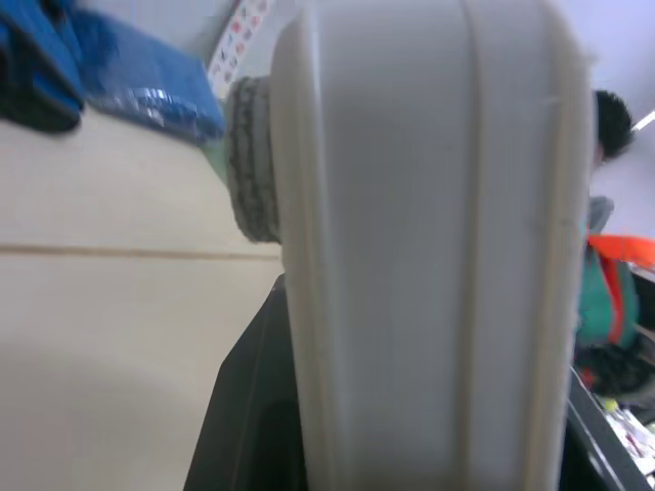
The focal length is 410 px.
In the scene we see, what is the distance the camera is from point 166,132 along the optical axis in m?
0.49

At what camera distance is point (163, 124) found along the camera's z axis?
492mm

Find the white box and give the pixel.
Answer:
(430, 257)

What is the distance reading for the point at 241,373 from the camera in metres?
0.06

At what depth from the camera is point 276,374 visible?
0.06 meters

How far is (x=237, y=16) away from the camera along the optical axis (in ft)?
2.25

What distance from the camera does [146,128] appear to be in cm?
46.7

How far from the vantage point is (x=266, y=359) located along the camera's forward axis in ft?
0.20

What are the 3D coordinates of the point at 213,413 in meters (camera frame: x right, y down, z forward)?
(-0.017, 0.025, 0.059)

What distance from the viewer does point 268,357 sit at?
0.06 meters

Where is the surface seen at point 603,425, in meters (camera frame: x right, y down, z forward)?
(0.044, 0.028, 0.063)
